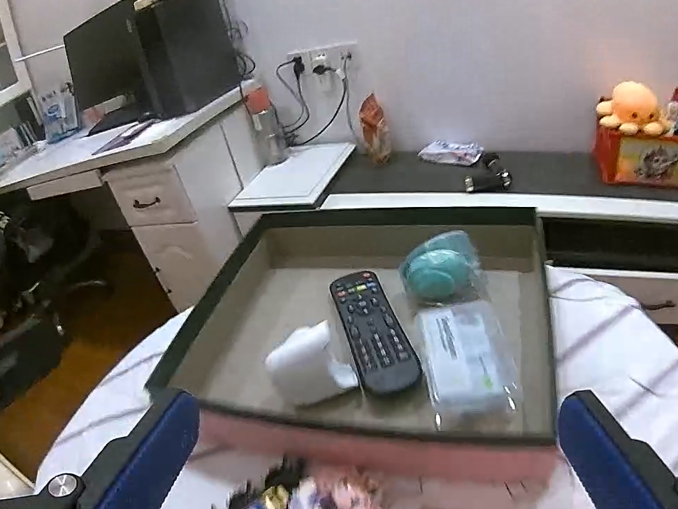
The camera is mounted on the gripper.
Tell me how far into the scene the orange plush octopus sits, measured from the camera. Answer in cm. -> 93.1 cm.
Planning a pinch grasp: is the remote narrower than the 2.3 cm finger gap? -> No.
